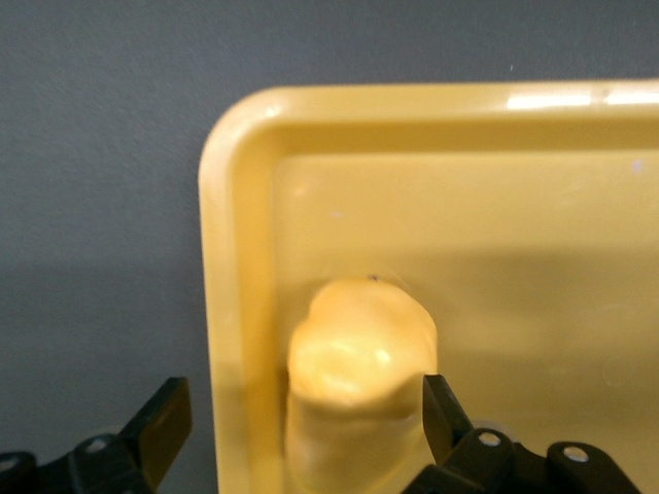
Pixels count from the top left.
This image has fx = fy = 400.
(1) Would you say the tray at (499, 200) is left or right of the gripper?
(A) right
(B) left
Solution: A
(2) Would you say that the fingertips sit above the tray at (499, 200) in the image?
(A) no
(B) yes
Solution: A
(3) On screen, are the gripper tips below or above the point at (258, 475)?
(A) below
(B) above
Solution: B
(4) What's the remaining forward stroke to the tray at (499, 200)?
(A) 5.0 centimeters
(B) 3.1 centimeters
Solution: B
